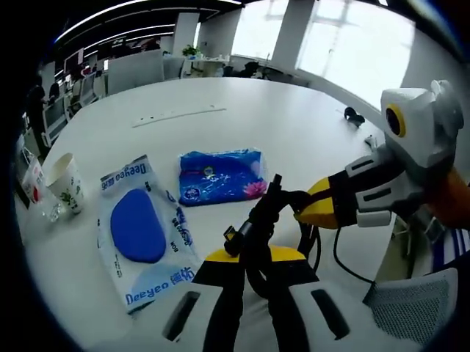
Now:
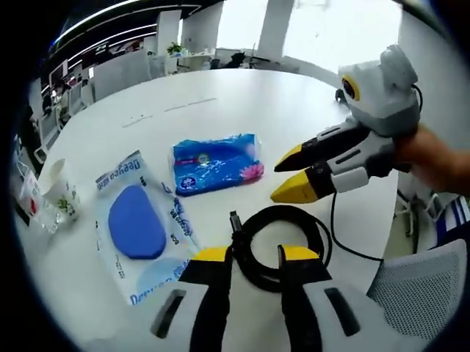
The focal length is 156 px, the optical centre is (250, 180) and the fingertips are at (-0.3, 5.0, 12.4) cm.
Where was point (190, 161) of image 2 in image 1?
[196, 172]
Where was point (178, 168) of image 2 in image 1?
[183, 177]
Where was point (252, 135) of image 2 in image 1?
[259, 152]
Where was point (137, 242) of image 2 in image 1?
[138, 245]
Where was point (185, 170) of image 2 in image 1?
[190, 181]
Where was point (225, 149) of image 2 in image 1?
[231, 163]
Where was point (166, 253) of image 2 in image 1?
[165, 259]
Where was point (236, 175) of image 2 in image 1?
[239, 191]
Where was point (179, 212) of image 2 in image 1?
[181, 221]
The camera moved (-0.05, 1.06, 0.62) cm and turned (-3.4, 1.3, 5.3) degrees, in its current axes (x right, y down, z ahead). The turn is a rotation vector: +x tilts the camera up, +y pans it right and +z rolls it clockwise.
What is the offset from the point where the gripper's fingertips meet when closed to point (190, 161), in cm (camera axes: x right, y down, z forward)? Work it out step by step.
Same point in image 1: (196, 172)
Lens distortion: small
Without the rotation = (196, 172) rotated by (3.4, -1.3, -5.3) degrees = (191, 168)
Shift in y = 168 - 161 = 7 px, too small to triangulate
Estimated depth ≈ 21.3 cm
Right of the camera ≈ -8.6 cm
Down from the camera ≈ -2.8 cm
From the fingertips = (right, down, depth) - fingertips = (-8.6, -2.8, 21.3) - (-0.3, 5.0, 12.4) = (-8.3, -7.8, 8.9) cm
If I closed now, would that point be between the fingertips? no
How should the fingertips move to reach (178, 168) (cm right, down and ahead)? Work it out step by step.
Same point in image 1: (183, 177)
Lens distortion: small
Without the rotation = (183, 177) rotated by (3.4, -1.3, -5.3) degrees = (178, 174)
Shift in y = 174 - 168 = 6 px, too small to triangulate
Estimated depth ≈ 20.5 cm
Right of the camera ≈ -10.3 cm
Down from the camera ≈ -1.8 cm
From the fingertips = (right, down, depth) - fingertips = (-10.3, -1.8, 20.5) - (-0.3, 5.0, 12.4) = (-10.0, -6.8, 8.1) cm
If I closed now, would that point be between the fingertips? no
